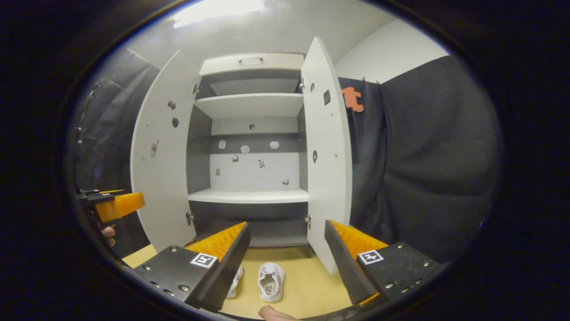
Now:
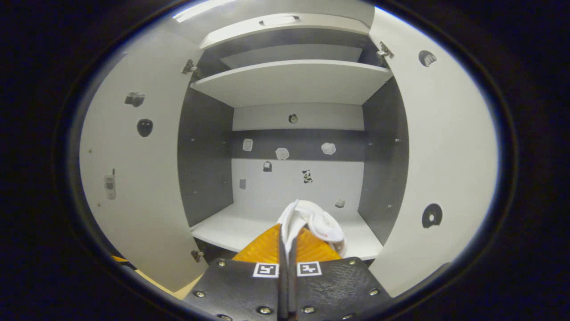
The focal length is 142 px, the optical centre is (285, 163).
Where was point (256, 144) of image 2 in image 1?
[228, 143]
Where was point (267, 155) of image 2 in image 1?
[235, 150]
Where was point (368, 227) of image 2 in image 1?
[305, 190]
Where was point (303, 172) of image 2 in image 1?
[259, 160]
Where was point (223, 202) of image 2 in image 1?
[203, 185]
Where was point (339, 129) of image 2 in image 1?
[281, 133]
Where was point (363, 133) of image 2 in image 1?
[296, 134]
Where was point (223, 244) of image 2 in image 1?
[212, 199]
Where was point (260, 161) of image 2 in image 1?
[230, 155]
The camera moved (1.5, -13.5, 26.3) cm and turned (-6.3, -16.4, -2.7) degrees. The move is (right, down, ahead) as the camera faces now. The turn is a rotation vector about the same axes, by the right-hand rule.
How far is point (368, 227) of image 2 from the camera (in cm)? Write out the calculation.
Match in image 1: (305, 190)
Lens distortion: too large to triangulate
Estimated depth ≈ 33.2 cm
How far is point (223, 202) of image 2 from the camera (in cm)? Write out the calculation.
Match in image 1: (203, 185)
Lens distortion: too large to triangulate
Estimated depth ≈ 48.2 cm
